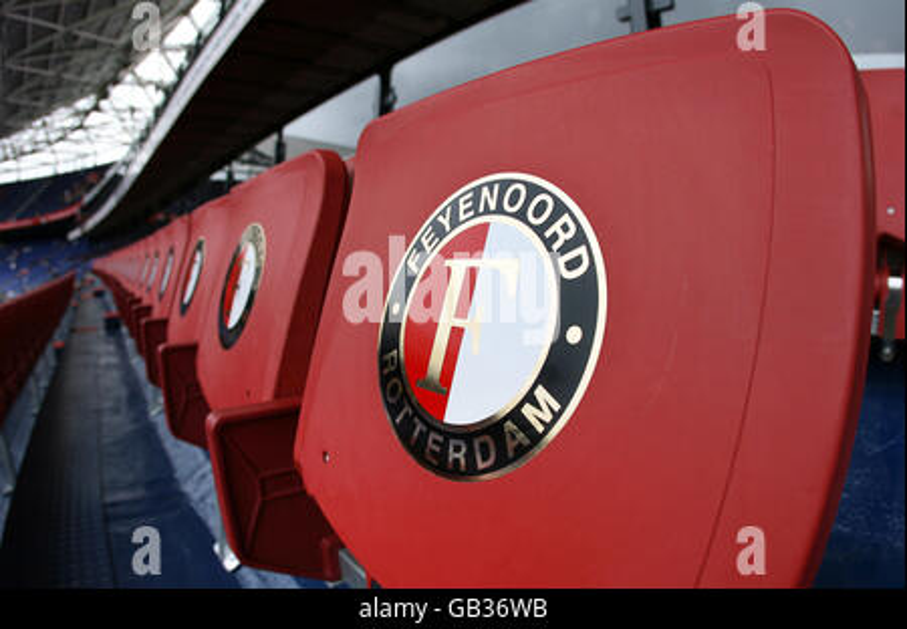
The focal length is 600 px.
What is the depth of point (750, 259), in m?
0.242
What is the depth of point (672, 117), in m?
0.276
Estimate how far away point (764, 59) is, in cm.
25.2
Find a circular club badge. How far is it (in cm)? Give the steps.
Pixel: (492, 327)
Endpoints: (448, 476), (537, 178)
Size in pixels = sqrt((537 - 448)**2 + (476 - 178)**2) = 311 px
Real size ~ 16.5 cm
Depth = focal length * real size / size in pixels = 600 * 16.5 / 311 = 31.8 cm
